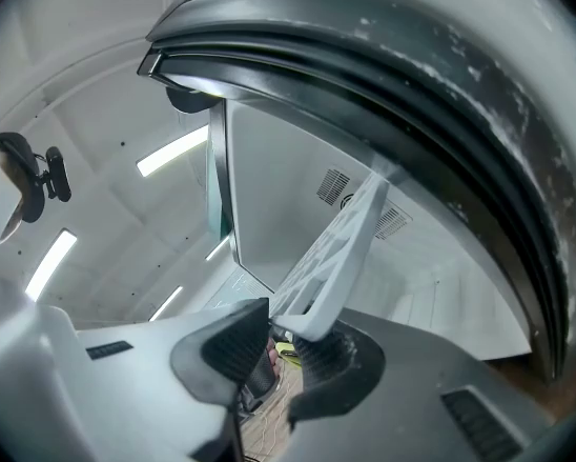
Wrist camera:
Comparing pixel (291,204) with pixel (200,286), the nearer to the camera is pixel (291,204).
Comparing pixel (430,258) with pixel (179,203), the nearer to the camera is pixel (430,258).
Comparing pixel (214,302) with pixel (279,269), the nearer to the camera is pixel (279,269).
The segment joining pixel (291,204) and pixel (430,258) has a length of 1.2 feet.
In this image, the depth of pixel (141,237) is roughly 7.3 feet.
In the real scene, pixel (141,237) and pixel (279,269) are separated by 10.4 feet, point to point.
